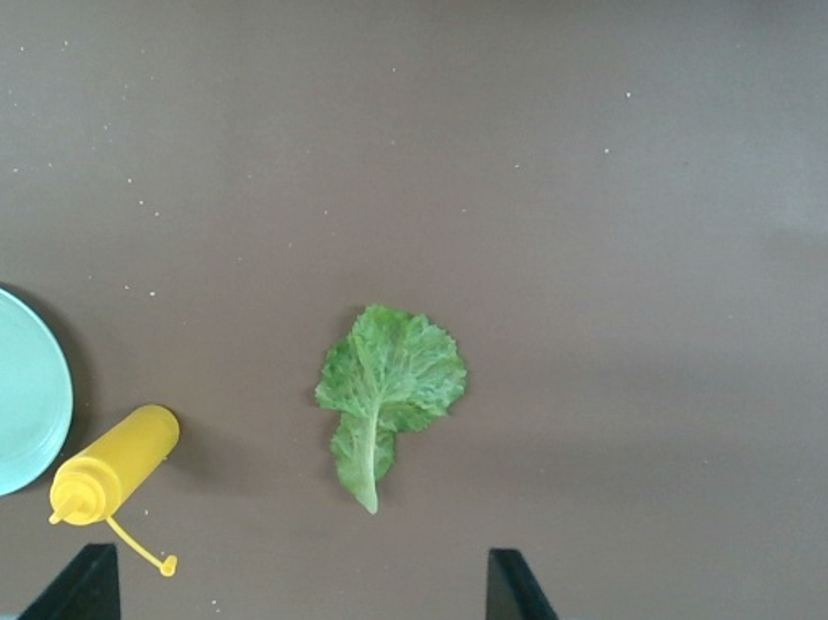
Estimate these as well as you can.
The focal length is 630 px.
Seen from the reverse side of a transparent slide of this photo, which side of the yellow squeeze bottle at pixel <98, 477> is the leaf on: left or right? Left.
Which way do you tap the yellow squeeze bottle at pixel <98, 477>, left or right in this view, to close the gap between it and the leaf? Right.
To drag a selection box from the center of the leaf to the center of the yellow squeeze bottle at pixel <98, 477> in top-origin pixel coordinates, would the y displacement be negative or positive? Positive.
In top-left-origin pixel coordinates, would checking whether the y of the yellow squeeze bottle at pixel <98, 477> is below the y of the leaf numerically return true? No.
